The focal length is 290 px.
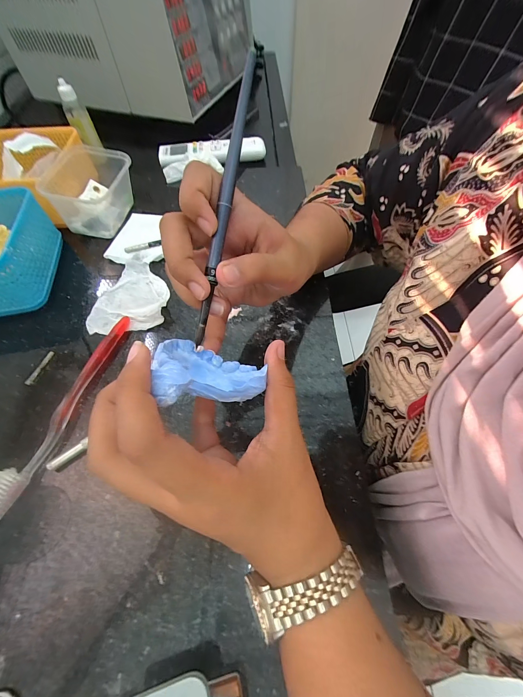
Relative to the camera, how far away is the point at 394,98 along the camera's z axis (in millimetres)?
678

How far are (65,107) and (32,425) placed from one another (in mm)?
490

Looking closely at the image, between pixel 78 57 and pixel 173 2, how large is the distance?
173 millimetres

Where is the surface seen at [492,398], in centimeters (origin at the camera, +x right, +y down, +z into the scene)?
(13.0, 2.8, 16.1)

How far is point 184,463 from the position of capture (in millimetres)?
112

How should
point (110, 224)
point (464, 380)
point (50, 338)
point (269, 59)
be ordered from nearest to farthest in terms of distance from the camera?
point (464, 380)
point (50, 338)
point (110, 224)
point (269, 59)

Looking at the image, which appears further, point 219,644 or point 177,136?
point 177,136

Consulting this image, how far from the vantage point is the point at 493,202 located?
0.550 feet

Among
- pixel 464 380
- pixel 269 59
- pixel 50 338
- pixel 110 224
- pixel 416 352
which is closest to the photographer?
pixel 464 380

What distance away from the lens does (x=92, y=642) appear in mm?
174

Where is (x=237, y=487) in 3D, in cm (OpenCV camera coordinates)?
(-1.0, 6.2, 12.6)

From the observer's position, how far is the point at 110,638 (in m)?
0.175

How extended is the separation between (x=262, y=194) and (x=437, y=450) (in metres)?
0.384

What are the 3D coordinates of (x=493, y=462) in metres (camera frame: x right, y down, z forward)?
(0.125, 0.062, 0.154)

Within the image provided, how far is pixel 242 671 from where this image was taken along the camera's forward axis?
6.58 inches

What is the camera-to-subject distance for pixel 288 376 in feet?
0.528

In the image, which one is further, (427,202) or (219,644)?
(427,202)

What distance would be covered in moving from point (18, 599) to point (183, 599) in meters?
0.107

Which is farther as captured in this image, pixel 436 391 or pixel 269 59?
pixel 269 59

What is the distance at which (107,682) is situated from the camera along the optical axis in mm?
165

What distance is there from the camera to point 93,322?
29.7 cm

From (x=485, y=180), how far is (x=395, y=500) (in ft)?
0.722

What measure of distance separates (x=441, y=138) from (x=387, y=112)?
0.678 m
